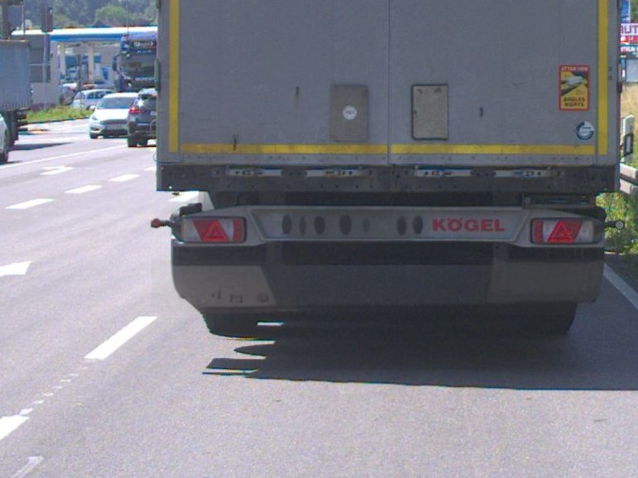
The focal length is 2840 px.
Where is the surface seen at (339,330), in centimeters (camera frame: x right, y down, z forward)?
(14, 59, 1856)

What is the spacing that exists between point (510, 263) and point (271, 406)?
2.49 m

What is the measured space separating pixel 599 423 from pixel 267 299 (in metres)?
2.54

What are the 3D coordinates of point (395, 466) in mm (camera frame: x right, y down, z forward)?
(322, 946, 11950)

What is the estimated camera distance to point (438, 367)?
16.1 m

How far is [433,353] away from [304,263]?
162 cm

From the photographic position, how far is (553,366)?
15673mm

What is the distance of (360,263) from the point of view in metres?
16.0

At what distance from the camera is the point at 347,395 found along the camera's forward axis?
14.7m

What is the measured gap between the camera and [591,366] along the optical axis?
1571 centimetres

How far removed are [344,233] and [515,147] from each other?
104 centimetres

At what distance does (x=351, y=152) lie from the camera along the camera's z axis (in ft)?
49.8

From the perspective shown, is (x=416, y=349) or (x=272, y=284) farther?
(x=416, y=349)

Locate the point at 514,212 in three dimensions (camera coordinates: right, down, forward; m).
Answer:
(1.22, -0.16, 17.69)

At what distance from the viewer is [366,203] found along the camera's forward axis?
61.4 ft

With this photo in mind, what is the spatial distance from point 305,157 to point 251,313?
894 mm

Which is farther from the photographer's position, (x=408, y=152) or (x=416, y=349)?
(x=416, y=349)

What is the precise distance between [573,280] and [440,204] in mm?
3418

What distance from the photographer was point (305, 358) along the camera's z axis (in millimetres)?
16301

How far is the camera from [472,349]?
17.3 m
